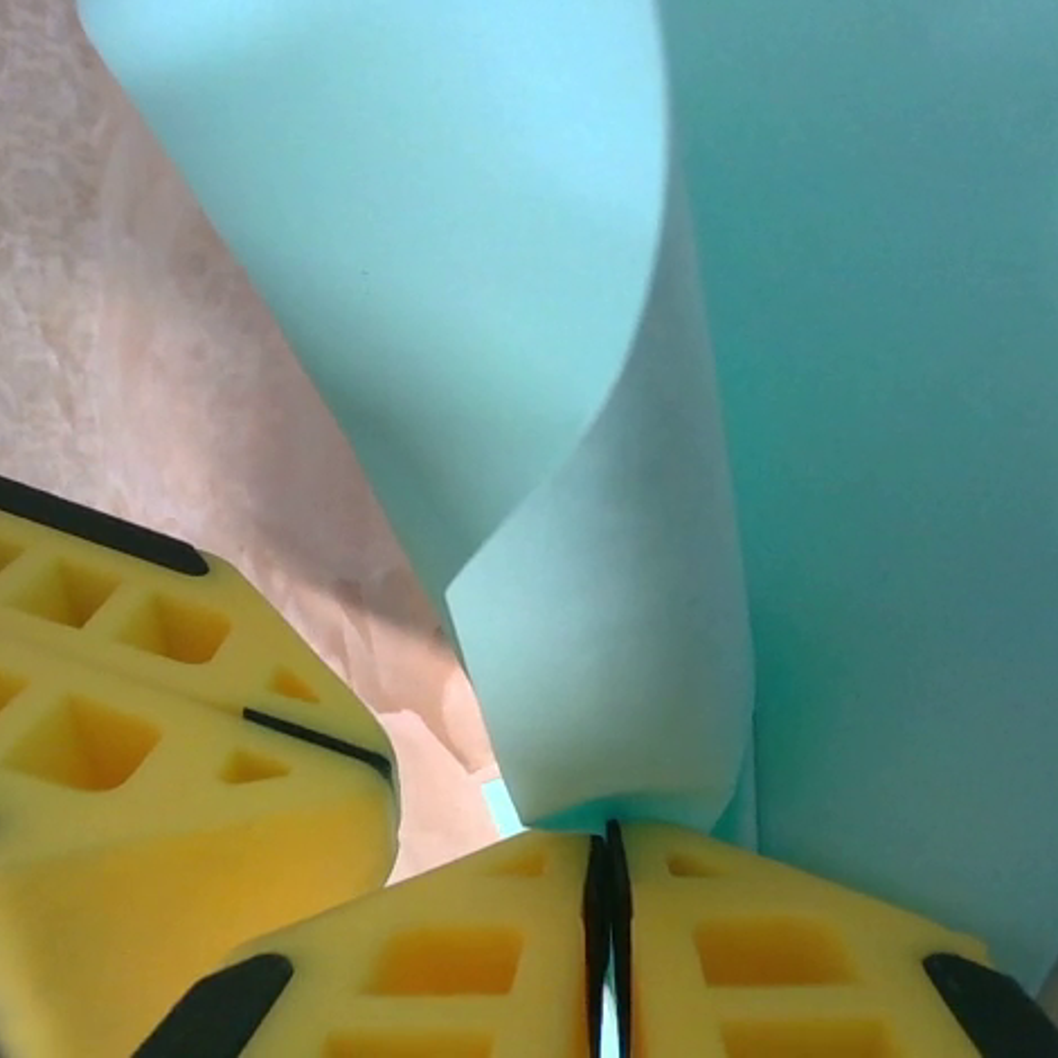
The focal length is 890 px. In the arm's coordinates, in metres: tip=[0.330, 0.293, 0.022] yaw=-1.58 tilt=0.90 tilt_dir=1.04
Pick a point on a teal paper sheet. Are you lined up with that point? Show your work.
Teal paper sheet: pixel (1025, 404)
Where the gripper would land if lowered straight down: (683, 834)
Gap right in the picture ≈ 0.038 m
Gap up in the picture ≈ 0.045 m
Picture right, in the arm's axes = (cos(yaw), sin(yaw)) = (cos(-1.58), sin(-1.58)) = (-0.009, -1.000)
Picture up, in the arm's axes = (-sin(yaw), cos(yaw)) = (1.000, -0.009)
Move = gap right * picture right + gap up * picture up = 0.038 * (-0.009, -1.000) + 0.045 * (1.000, -0.009) = (0.045, -0.038) m
New position = tip + move = (0.330, 0.293) + (0.045, -0.038) = (0.375, 0.255) m
Length of the move = sqrt(0.045^2 + (-0.038)^2) = 0.059 m
Lined up (within 0.02 m)? 0.059 >= 0.02, so no
